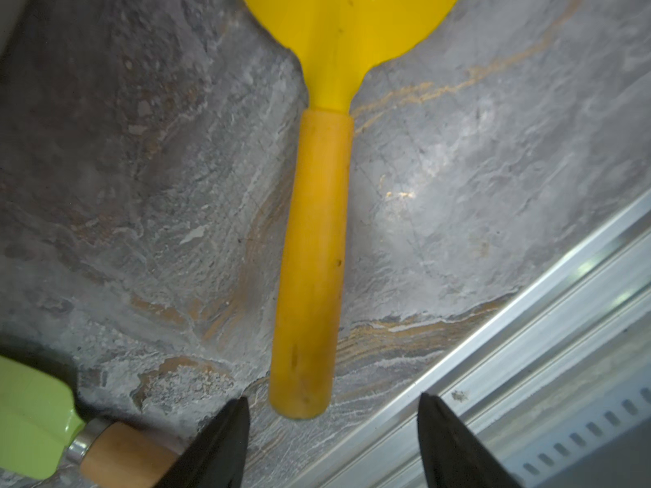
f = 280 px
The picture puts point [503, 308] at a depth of 0.125 meters.
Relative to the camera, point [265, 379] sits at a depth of 0.135 meters.
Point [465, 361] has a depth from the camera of 0.136 meters.
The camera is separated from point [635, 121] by 0.097 meters.
